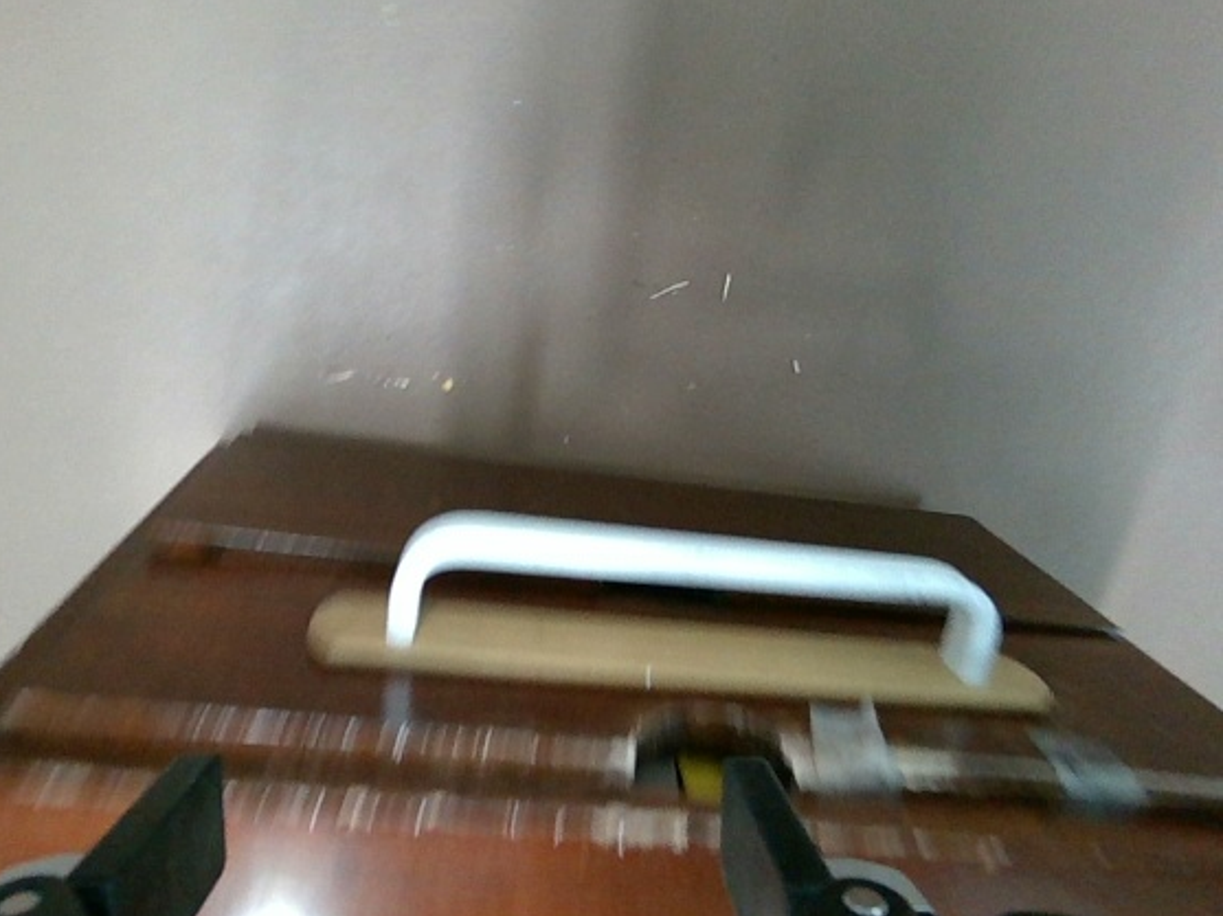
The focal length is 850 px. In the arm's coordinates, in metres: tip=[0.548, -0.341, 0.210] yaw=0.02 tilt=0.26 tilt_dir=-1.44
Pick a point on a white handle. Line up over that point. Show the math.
White handle: pixel (484, 541)
Where the gripper would land: (479, 629)
Offset right in the image ≈ 0.001 m
Offset up in the image ≈ 0.023 m
Image right, in the arm's axes = (cos(yaw), sin(yaw)) = (cos(0.02), sin(0.02)) = (1.000, 0.020)
Image up, in the arm's axes = (-sin(yaw), cos(yaw)) = (-0.020, 1.000)
Move = offset right × image right + offset up × image up = 0.001 × (1.000, 0.020) + 0.023 × (-0.020, 1.000) = (0.001, 0.023) m
Target = tip + move = (0.548, -0.341) + (0.001, 0.023) = (0.549, -0.318) m
Length of the move = √(0.001² + 0.023²) = 0.023 m
Lined up already (within 0.02 m)? 0.023 ≥ 0.02, so no
